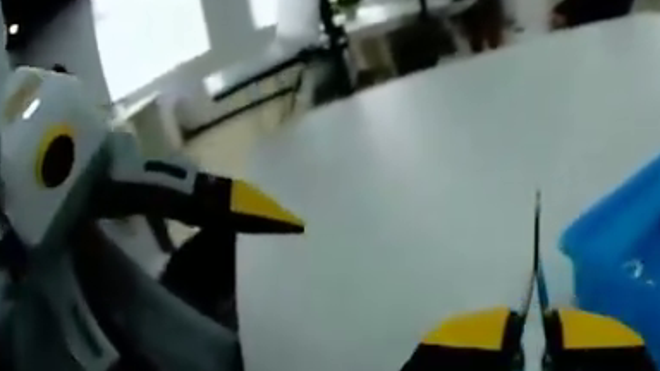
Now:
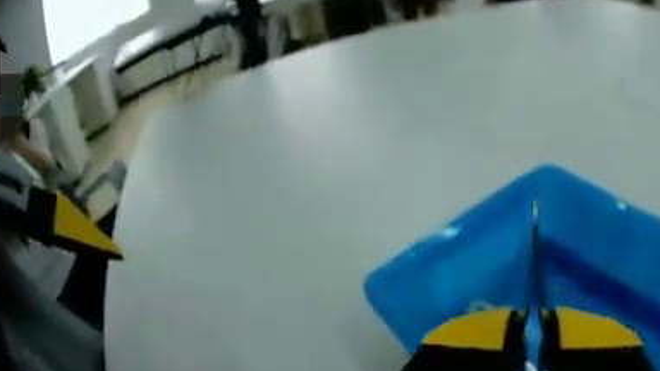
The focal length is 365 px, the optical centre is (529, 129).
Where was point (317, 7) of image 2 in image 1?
[382, 39]
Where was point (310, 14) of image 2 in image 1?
[376, 46]
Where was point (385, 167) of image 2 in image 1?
[517, 171]
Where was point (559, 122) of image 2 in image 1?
[655, 128]
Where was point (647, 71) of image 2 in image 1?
out of view
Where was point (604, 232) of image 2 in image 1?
out of view
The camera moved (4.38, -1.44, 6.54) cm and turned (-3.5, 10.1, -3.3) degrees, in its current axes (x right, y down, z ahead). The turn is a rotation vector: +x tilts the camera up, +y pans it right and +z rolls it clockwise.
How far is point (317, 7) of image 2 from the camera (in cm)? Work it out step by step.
In image 1: (382, 39)
Lens distortion: too large to triangulate
Estimated depth ≈ 223.9 cm
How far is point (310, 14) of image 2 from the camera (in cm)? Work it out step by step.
In image 1: (376, 46)
Lens distortion: too large to triangulate
Estimated depth ≈ 228.5 cm
